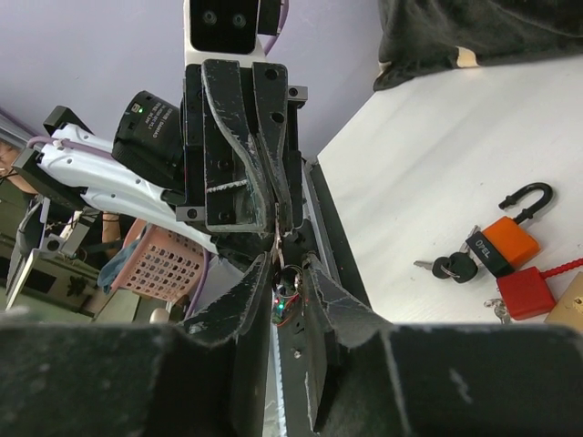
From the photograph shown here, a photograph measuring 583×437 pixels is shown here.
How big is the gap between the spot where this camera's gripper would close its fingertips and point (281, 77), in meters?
0.116

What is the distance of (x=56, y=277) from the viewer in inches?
165.70

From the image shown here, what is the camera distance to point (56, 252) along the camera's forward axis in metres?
0.733

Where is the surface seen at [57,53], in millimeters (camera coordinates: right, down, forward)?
(-403, -288, 607)

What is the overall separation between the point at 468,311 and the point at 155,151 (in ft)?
0.979

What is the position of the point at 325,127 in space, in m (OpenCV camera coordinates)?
(0.072, -0.192, 0.745)

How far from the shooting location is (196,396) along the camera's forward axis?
3.9cm

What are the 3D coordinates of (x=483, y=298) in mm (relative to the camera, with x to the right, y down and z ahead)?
(168, 69, 309)

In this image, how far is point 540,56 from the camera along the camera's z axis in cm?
37.9

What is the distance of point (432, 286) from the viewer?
358 mm

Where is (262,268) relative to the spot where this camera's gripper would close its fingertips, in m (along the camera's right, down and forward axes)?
(-0.008, 0.000, -0.028)

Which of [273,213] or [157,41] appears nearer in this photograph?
[273,213]

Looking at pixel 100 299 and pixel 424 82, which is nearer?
pixel 424 82

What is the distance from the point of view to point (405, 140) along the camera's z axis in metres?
0.512

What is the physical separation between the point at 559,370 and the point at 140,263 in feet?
2.834

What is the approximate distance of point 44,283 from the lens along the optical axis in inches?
161.62

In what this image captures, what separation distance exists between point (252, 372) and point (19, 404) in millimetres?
40

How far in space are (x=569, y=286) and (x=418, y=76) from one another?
1.362 ft

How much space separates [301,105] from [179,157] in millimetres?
107

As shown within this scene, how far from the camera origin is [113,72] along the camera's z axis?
2.089 ft

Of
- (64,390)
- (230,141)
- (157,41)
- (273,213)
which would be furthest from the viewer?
(157,41)

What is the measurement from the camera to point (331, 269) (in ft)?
1.635

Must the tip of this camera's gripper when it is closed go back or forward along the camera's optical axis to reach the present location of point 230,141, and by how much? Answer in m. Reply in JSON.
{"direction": "forward", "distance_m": 0.024}

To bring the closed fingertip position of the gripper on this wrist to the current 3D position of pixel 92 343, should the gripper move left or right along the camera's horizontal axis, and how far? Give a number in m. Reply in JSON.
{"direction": "left", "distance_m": 0.017}

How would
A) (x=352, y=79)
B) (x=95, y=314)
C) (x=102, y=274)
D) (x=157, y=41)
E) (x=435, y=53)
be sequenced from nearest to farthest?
(x=435, y=53), (x=157, y=41), (x=352, y=79), (x=102, y=274), (x=95, y=314)

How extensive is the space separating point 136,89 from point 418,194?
54.2cm

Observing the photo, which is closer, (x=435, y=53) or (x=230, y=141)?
(x=230, y=141)
